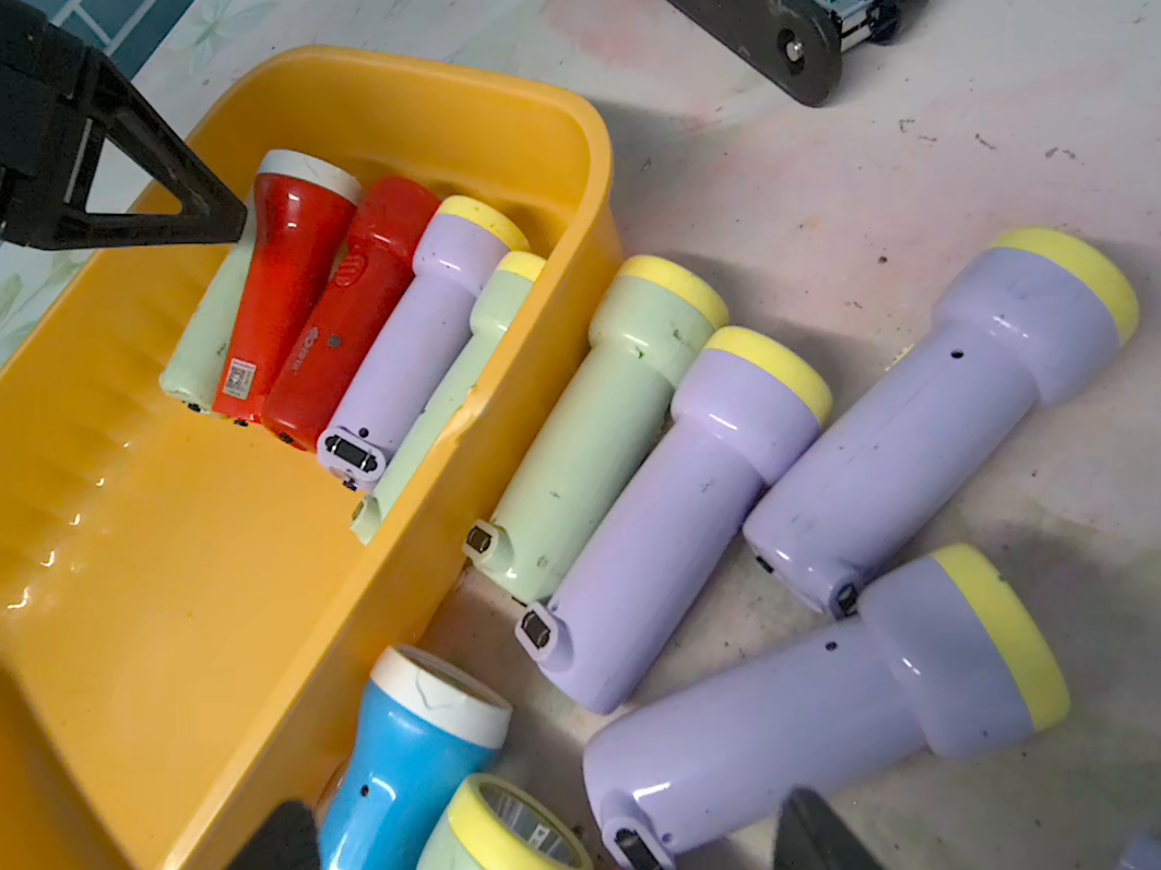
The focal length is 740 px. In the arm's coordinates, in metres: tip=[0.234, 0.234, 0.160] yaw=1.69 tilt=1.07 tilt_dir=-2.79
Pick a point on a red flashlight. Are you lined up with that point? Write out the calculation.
Red flashlight: at (374, 273)
Going straight down, the gripper lands at: (730, 868)
Error right in the image: about -0.118 m
Error up in the image: about 0.212 m
Image right, in the arm's axes = (cos(yaw), sin(yaw)) = (cos(1.69), sin(1.69)) = (-0.119, 0.993)
Image up, in the arm's axes = (-sin(yaw), cos(yaw)) = (-0.993, -0.119)
Move = error right * image right + error up * image up = -0.118 * (-0.119, 0.993) + 0.212 * (-0.993, -0.119) = (-0.196, -0.142) m
Target = tip + move = (0.234, 0.234) + (-0.196, -0.142) = (0.038, 0.092) m
Length of the move = sqrt((-0.196)^2 + (-0.142)^2) = 0.242 m
Lined up (within 0.02 m)? 0.242 >= 0.02, so no
